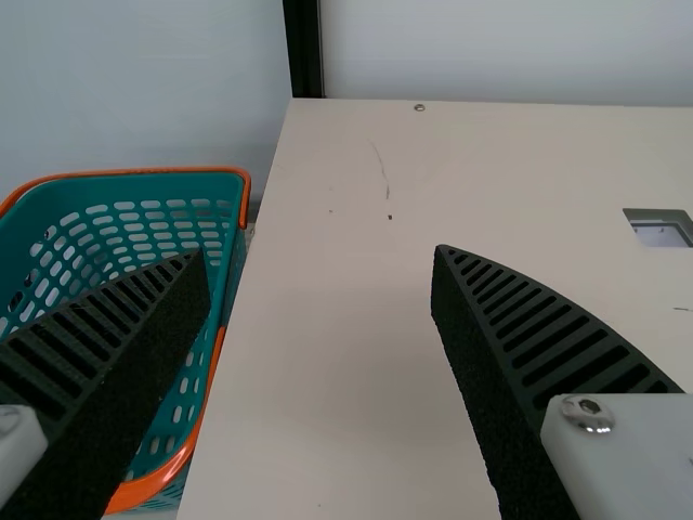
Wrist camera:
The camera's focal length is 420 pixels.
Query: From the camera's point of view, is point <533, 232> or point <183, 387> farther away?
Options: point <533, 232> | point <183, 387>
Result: point <183, 387>
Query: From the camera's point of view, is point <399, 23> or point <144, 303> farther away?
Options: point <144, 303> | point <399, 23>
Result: point <399, 23>
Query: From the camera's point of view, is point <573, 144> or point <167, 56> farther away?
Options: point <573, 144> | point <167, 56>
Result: point <167, 56>
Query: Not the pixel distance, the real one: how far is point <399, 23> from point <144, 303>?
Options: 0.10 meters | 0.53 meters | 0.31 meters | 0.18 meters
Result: 0.53 meters
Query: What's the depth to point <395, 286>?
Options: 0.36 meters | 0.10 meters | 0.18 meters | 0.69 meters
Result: 0.36 meters
